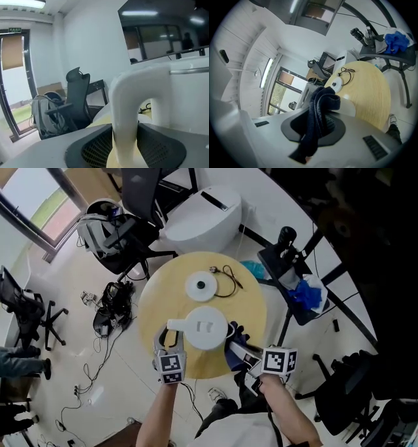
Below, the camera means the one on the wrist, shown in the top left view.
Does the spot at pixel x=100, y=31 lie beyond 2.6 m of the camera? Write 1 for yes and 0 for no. 0
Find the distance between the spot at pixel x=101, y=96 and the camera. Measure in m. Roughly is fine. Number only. 1.5
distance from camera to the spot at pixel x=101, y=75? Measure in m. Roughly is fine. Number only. 1.4
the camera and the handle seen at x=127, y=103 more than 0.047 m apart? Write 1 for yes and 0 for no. 1
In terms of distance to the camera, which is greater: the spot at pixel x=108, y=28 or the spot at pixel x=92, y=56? spot at pixel x=92, y=56
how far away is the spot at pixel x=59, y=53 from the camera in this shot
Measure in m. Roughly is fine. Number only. 1.9
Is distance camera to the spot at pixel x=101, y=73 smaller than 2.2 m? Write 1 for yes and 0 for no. 1
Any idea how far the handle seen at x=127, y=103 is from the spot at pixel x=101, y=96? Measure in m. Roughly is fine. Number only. 1.5
